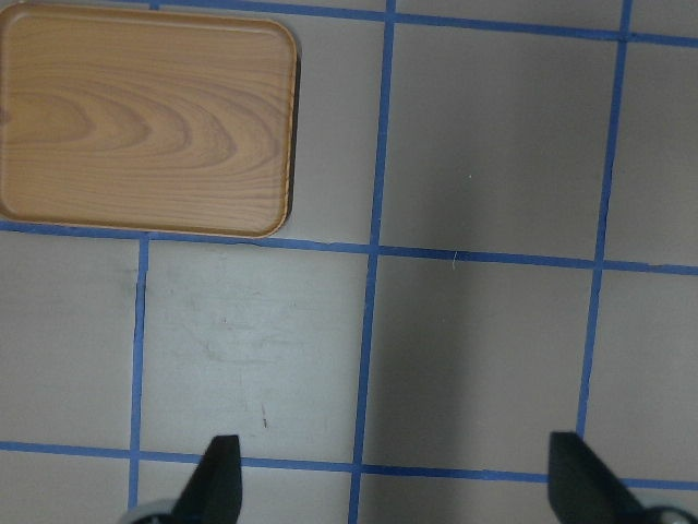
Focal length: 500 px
* **est. distance the spot at pixel column 357, row 43 to the spot at pixel column 58, row 274 (m):** 0.397
* **distance camera to the spot at pixel column 123, row 226 (m):** 0.530
* **the spot at pixel column 14, row 352 depth (m):** 0.538
* **the spot at pixel column 123, row 226 → the spot at pixel column 662, row 277 length (m):** 0.578
* **the spot at pixel column 14, row 352 to the spot at pixel column 326, row 277 dist (m):** 0.343
* **the spot at pixel column 147, row 301 depth (from camera) (m):** 0.537
* **measured depth of the spot at pixel column 662, row 277 (m):** 0.543
